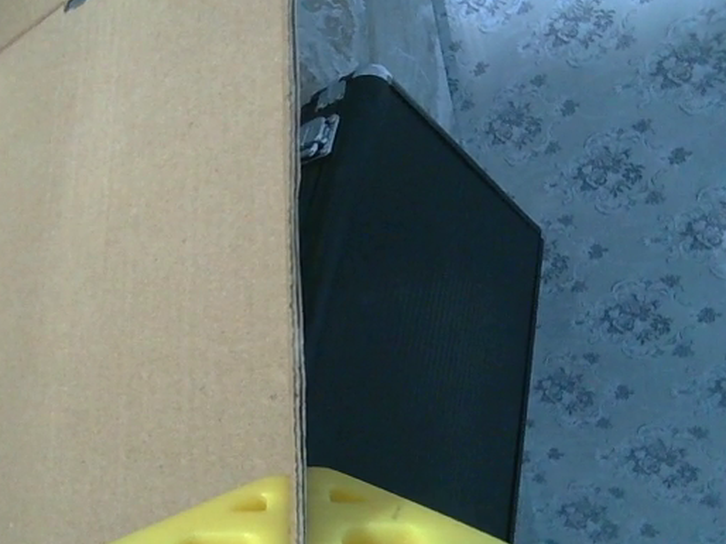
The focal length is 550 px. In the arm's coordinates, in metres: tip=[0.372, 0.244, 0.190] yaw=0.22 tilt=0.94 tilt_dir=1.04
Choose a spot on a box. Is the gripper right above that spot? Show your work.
Box: at (68, 154)
Where the gripper would land: (187, 479)
Gap right in the picture ≈ -0.011 m
Gap up in the picture ≈ 0.089 m
Picture right, in the arm's axes = (cos(yaw), sin(yaw)) = (cos(0.22), sin(0.22)) = (0.976, 0.218)
Picture up, in the arm's axes = (-sin(yaw), cos(yaw)) = (-0.218, 0.976)
Move = gap right × picture right + gap up × picture up = -0.011 × (0.976, 0.218) + 0.089 × (-0.218, 0.976) = (-0.030, 0.084) m
Goal = tip + move = (0.372, 0.244) + (-0.030, 0.084) = (0.342, 0.328) m
Distance to move = √((-0.030)² + 0.084²) = 0.089 m
Lined up (within 0.02 m)? 0.089 ≥ 0.02, so no
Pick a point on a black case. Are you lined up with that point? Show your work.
Black case: at (420, 255)
Where the gripper would land: (187, 479)
Gap right in the picture ≈ 0.185 m
Gap up in the picture ≈ 0.092 m
Picture right, in the arm's axes = (cos(yaw), sin(yaw)) = (cos(0.22), sin(0.22)) = (0.976, 0.218)
Picture up, in the arm's axes = (-sin(yaw), cos(yaw)) = (-0.218, 0.976)
Move = gap right × picture right + gap up × picture up = 0.185 × (0.976, 0.218) + 0.092 × (-0.218, 0.976) = (0.161, 0.130) m
Goal = tip + move = (0.372, 0.244) + (0.161, 0.130) = (0.533, 0.374) m
Distance to move = √(0.161² + 0.130²) = 0.207 m
Lined up (within 0.02 m)? 0.207 ≥ 0.02, so no
